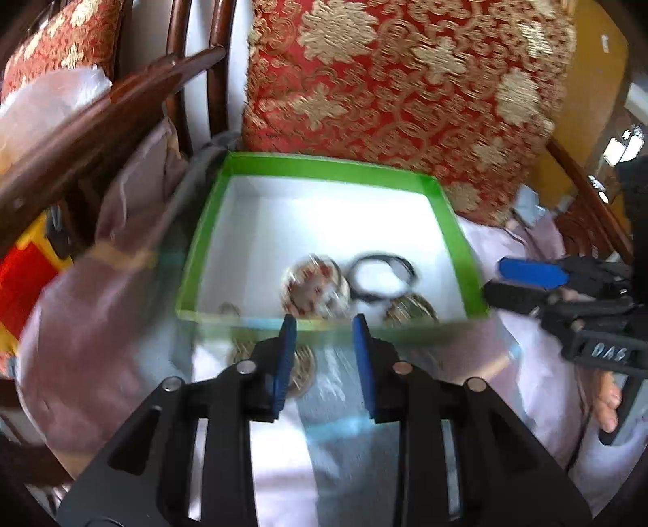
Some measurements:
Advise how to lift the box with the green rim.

Keep it level so nothing spills.

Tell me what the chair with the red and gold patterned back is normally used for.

Sitting on.

When you look at this picture and think about how far things are from the camera, which would you say is nearer, the point at <210, 69> or the point at <169, 406>? Reply in plain English.

Looking at the point at <210, 69> and the point at <169, 406>, the camera sits closer to the point at <169, 406>.

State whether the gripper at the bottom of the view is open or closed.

The gripper is open.

